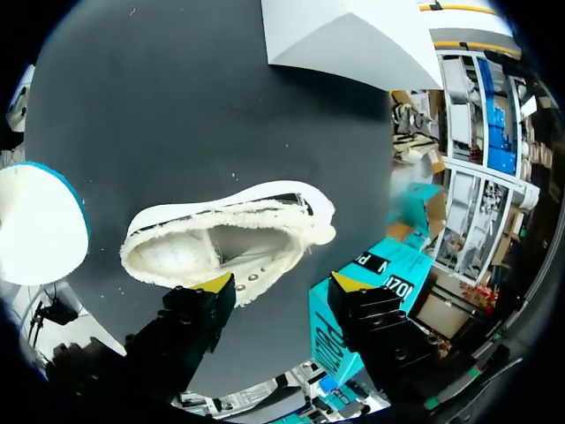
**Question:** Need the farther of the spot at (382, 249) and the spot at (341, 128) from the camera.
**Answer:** The spot at (382, 249).

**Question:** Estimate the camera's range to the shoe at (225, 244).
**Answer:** 230 mm.

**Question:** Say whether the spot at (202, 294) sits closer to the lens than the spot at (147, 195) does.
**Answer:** Yep.

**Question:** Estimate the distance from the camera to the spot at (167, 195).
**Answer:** 181 mm.

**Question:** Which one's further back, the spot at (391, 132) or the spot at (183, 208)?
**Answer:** The spot at (391, 132).

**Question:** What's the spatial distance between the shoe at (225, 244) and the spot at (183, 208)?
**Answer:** 72 mm.

